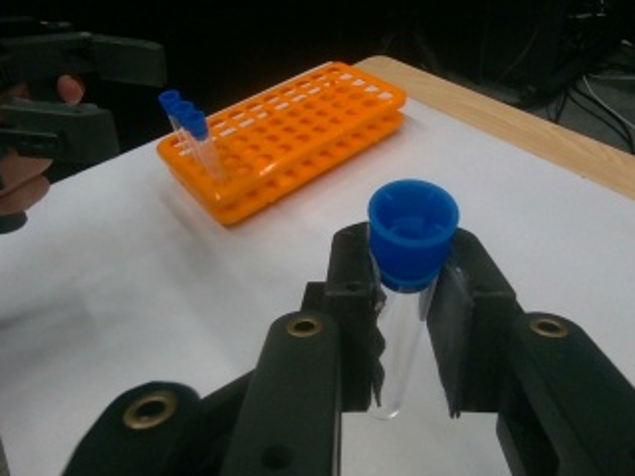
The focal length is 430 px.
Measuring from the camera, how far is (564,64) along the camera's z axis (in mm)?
1545

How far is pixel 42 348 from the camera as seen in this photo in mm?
352

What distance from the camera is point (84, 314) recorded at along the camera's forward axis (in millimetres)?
368

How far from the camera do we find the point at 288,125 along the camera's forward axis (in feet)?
1.438

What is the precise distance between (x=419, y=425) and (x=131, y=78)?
28.2 centimetres

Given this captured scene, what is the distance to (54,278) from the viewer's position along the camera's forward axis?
40.1 centimetres

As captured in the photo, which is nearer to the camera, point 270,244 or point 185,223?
point 270,244

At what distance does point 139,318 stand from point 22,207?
0.124 m

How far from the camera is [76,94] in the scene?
10.65 inches

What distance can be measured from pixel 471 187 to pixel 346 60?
1.231m

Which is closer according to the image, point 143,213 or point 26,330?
point 26,330

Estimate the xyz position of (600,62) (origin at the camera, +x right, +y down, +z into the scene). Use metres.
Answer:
(1.182, -0.736, 1.686)

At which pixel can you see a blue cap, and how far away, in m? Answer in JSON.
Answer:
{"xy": [409, 248], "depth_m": 0.079}

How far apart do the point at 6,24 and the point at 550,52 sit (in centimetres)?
161.1

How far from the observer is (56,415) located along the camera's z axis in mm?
311

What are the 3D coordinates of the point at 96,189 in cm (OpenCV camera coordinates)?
(-23.6, -5.2, 48.4)

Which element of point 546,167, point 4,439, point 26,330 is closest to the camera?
point 4,439

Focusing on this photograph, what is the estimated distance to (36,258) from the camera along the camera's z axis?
422mm
